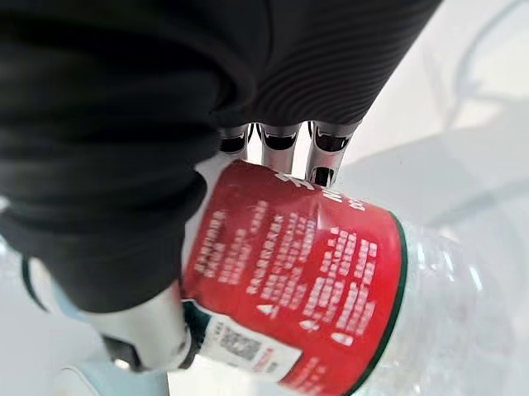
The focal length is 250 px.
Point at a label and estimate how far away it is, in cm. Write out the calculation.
Position in the image: (296, 266)
Edge pixels: (193, 247), (395, 320)
Apparent span = sqrt((395 - 193)**2 + (320 - 247)**2) = 215 px
Physical span ~ 7.8 cm
Distance from the camera = focal length * physical span / apparent span = 250 * 7.8 / 215 = 9.1 cm
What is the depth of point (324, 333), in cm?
9.0
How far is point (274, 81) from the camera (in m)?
0.060
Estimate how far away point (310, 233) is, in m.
0.095
